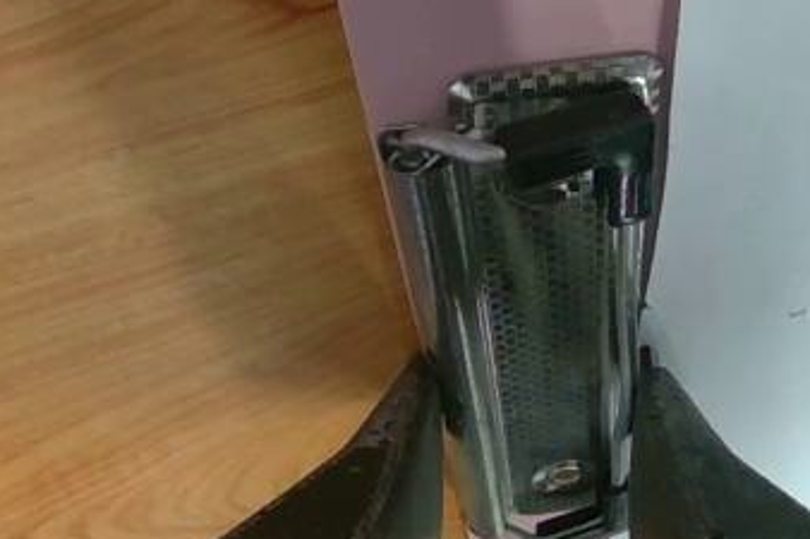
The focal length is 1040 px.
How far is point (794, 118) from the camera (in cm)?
11.8
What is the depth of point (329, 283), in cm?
13.0
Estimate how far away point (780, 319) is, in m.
0.148
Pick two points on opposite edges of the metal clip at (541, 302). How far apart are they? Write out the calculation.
True span ~ 2.8 cm
Edge pixels: (415, 299), (640, 306)
Span in pixels = sqrt((640 - 415)**2 + (306 - 299)**2) = 225 px
